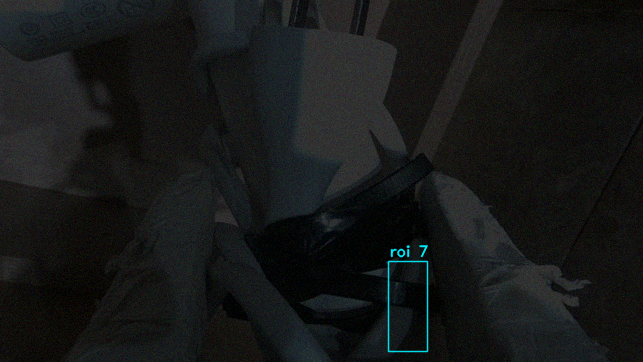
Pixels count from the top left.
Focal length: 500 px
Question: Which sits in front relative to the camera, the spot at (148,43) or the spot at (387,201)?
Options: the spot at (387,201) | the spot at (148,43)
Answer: the spot at (387,201)

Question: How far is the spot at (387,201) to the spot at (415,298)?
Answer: 2.3 cm

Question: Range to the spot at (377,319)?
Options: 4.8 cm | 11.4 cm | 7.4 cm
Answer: 11.4 cm

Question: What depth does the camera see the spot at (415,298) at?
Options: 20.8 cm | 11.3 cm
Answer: 11.3 cm

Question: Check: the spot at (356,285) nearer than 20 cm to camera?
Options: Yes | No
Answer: Yes

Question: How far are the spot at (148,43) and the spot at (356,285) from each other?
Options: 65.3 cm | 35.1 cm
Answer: 35.1 cm

